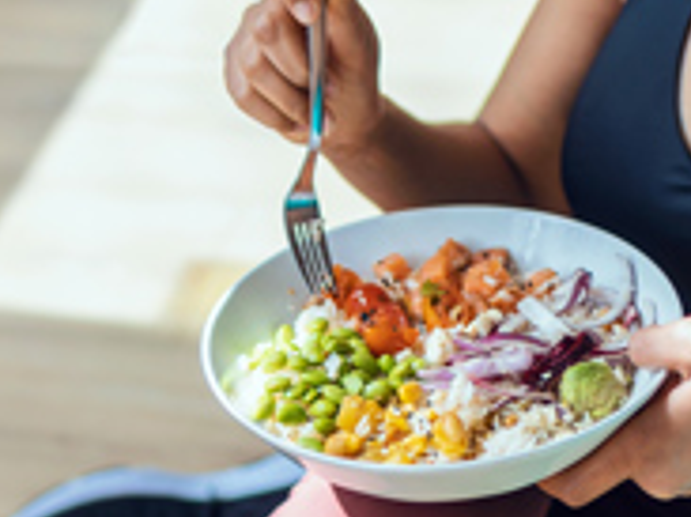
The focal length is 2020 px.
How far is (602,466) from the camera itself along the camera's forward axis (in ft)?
4.18

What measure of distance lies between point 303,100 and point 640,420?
349 millimetres

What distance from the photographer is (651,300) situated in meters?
1.36

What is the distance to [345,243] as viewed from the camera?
150cm

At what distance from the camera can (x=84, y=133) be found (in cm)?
258

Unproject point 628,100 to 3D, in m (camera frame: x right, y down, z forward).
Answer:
(0.20, -0.11, 1.45)

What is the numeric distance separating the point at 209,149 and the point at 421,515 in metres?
1.26

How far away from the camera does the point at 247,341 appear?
56.7 inches

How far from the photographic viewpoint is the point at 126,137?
2.56m

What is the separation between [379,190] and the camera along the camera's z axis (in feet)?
5.07

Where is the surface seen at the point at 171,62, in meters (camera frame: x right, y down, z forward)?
(-0.23, -0.26, 2.69)

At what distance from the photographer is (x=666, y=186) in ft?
4.69

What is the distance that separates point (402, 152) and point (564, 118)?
156mm

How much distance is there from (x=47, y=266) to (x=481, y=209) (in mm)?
994

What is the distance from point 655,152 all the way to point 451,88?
1.15 metres

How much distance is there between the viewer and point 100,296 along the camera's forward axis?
230 centimetres

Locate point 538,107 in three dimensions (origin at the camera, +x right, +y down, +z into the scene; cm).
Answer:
(15, -12, 158)

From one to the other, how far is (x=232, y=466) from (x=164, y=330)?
0.25 meters
